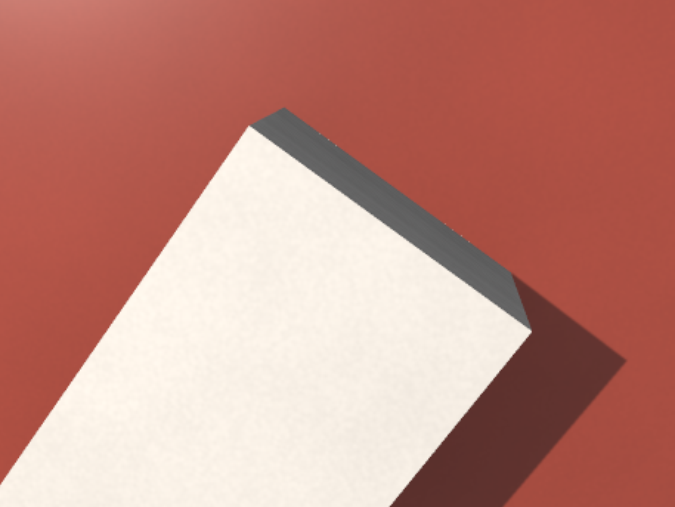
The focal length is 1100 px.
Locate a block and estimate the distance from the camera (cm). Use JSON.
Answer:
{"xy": [241, 410], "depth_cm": 12.7}

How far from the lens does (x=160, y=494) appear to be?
0.425 ft

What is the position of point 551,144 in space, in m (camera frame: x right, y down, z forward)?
(0.028, -0.015, 0.149)

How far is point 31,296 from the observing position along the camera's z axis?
159 millimetres

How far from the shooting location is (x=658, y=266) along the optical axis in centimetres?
15.1

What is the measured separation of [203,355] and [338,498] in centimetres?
2.3

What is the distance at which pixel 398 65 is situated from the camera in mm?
149

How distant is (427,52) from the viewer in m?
0.15

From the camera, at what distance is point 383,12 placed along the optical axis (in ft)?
0.48

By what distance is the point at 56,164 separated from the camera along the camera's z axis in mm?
155

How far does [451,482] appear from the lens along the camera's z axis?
15.9cm

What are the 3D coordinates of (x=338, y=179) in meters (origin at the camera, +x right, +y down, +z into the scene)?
(0.000, -0.008, 0.128)

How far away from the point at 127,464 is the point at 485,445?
0.05 meters
